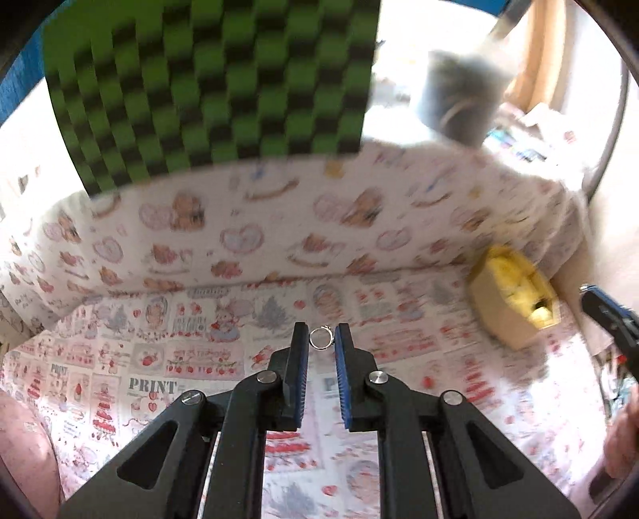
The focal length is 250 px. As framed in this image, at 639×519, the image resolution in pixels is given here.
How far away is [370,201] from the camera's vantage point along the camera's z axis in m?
0.180

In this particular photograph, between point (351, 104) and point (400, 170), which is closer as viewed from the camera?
point (351, 104)

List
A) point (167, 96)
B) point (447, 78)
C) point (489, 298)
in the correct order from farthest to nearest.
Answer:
point (489, 298) → point (447, 78) → point (167, 96)

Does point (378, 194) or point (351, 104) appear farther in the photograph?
point (378, 194)

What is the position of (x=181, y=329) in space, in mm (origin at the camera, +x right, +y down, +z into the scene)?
(-127, 59, 199)

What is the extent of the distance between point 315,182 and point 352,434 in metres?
0.188

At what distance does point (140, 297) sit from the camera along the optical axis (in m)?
0.217

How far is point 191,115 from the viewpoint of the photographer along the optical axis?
0.089 m

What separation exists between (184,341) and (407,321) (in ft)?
0.689

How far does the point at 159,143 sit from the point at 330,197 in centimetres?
12.0

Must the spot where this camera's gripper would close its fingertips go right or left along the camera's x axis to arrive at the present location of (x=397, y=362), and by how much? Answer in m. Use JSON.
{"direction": "right", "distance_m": 0.069}

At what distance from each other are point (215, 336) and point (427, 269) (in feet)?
0.766

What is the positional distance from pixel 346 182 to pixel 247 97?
0.093 meters

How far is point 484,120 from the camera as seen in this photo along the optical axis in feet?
0.477

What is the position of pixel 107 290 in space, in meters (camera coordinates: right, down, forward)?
(-0.243, 0.028, 0.204)

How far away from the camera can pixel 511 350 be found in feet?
0.623

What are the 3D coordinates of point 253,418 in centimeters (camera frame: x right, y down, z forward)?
(-1.9, 4.4, 6.0)

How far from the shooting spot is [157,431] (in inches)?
1.91

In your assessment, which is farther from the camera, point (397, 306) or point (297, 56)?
point (397, 306)

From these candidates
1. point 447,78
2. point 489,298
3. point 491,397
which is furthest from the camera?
point 489,298

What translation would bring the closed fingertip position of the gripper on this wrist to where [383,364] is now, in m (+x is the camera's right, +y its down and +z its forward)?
(0.056, 0.048, 0.062)

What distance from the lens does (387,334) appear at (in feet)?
0.694

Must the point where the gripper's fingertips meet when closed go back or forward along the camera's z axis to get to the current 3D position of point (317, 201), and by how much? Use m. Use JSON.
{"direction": "forward", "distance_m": 0.043}

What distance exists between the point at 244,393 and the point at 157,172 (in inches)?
4.75

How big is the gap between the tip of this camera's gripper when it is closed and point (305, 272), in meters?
0.114

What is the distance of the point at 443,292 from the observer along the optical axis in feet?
0.801

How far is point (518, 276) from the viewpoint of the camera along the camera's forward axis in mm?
236
